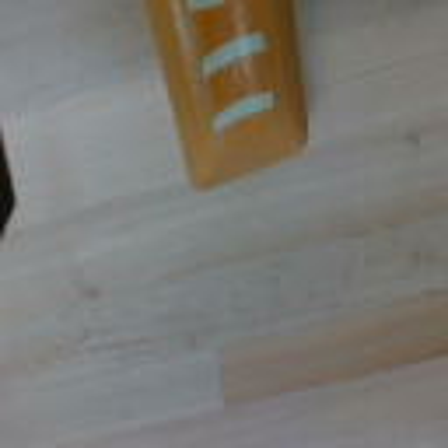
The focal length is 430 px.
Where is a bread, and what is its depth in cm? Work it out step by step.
Pixel: (232, 85)
Edge pixels: (169, 96), (299, 70)
Size in the image = √((299 - 169)² + (96 - 70)²) = 133 px
Actual size ≈ 4.5 cm
Depth = focal length × actual size / size in the image = 430 × 4.5 / 133 = 14.5 cm
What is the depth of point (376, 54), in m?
0.16
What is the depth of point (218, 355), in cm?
22.0
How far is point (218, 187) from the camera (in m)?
0.18
